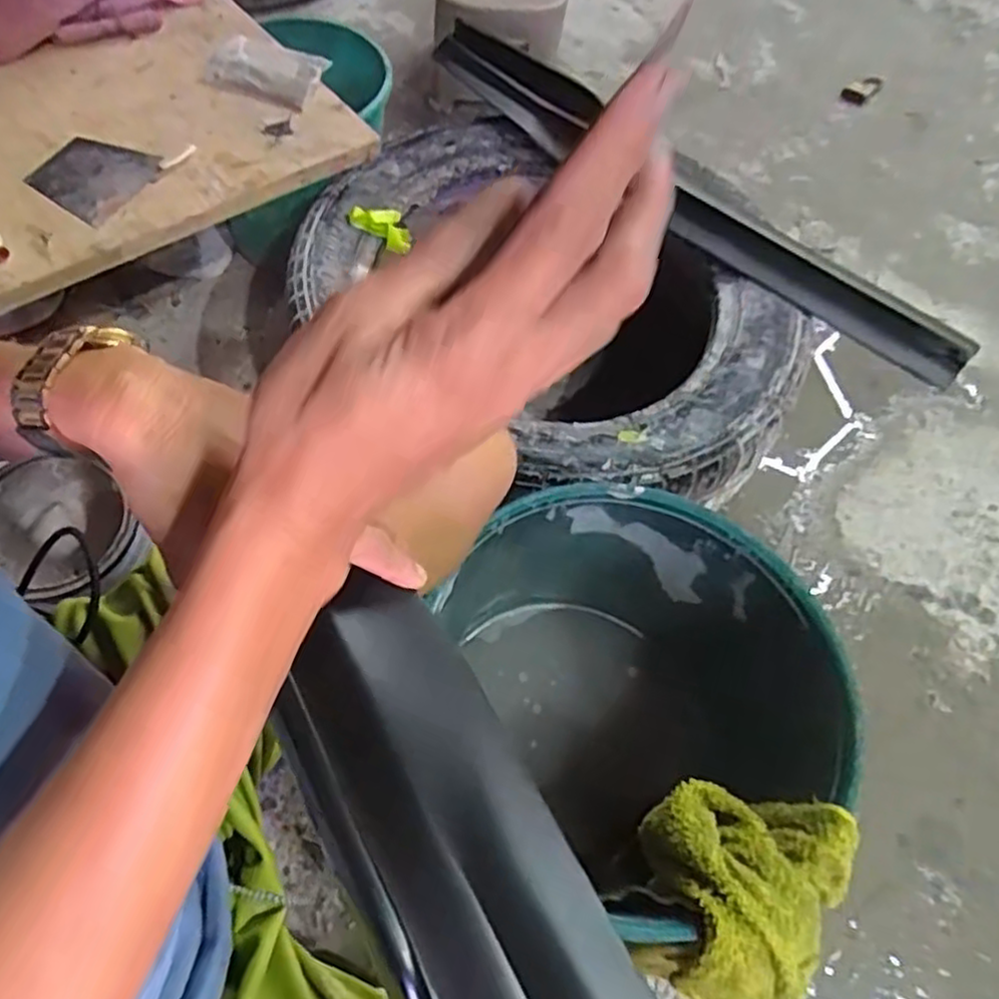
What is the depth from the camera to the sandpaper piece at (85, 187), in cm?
65.9
